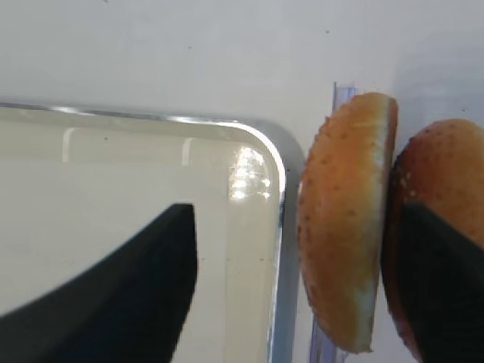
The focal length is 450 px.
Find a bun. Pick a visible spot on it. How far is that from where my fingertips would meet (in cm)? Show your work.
Where the fingertips would meet: pixel (296, 232), depth ≈ 12.2 cm
Bun: pixel (341, 211), depth ≈ 12.8 cm
Forward = object depth - fingertip depth = 12.8 - 12.2 = 0.6 cm
Right of the fingertips ≈ 1.3 cm
Down from the fingertips ≈ -0.5 cm
Total distance = sqrt(forward^2 + right^2 + down^2) = sqrt(0.6^2 + 1.3^2 + (-0.5)^2) = 1.5 cm
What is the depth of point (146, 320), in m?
0.087
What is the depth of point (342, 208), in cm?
12.9
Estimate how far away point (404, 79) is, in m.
0.232
